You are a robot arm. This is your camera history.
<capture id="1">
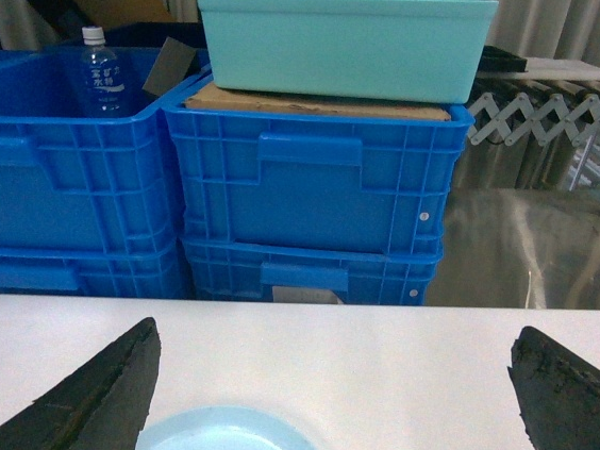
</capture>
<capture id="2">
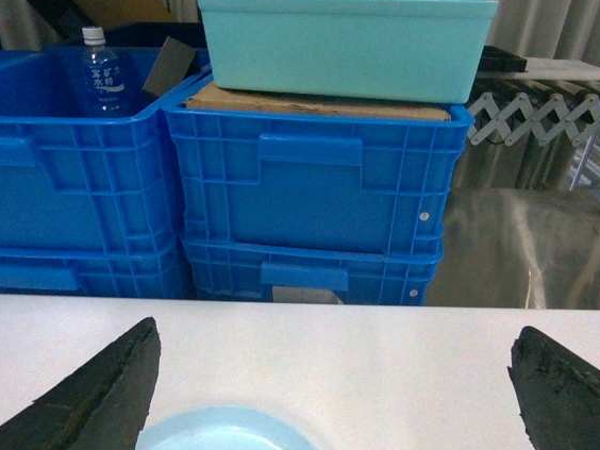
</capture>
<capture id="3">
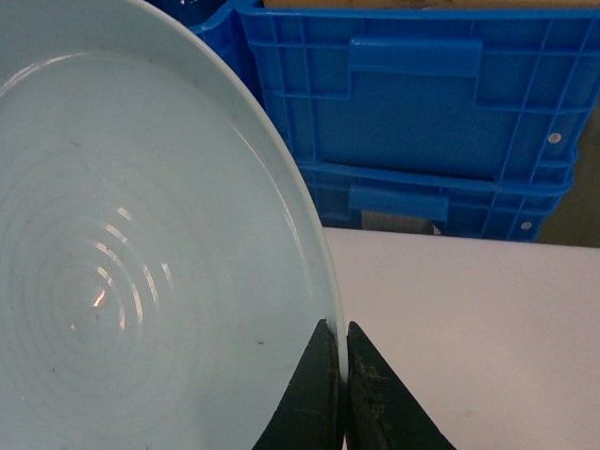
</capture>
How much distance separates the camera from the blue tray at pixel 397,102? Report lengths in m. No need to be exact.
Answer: 0.39 metres.
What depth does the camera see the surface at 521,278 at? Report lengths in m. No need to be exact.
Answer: 0.40 metres.
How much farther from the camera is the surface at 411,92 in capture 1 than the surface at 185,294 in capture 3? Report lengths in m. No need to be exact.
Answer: 0.36 metres.
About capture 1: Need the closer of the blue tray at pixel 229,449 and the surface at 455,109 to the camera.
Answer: The blue tray at pixel 229,449.
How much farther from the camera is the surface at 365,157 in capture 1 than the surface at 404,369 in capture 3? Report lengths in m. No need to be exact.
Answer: 0.09 metres.
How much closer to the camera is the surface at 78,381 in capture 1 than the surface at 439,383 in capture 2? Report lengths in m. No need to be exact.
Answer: 0.33 metres.
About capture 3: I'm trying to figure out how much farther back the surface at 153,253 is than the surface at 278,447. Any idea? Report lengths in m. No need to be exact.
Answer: 0.06 metres.
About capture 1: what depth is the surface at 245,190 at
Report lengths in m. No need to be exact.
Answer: 0.47 metres.
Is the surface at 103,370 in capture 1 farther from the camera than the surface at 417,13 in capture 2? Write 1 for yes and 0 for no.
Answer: 0
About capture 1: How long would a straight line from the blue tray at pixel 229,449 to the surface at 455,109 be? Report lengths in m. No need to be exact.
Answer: 0.40 metres.
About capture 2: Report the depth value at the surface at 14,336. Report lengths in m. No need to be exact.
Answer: 0.44 metres.
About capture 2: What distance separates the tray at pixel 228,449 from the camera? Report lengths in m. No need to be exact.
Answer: 0.33 metres.
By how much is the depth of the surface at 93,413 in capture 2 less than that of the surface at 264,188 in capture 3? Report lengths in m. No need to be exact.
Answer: 0.03 metres.
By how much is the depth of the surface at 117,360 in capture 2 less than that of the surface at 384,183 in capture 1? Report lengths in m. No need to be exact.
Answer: 0.38 metres.
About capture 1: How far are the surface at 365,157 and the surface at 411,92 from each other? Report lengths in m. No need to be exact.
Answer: 0.10 metres.
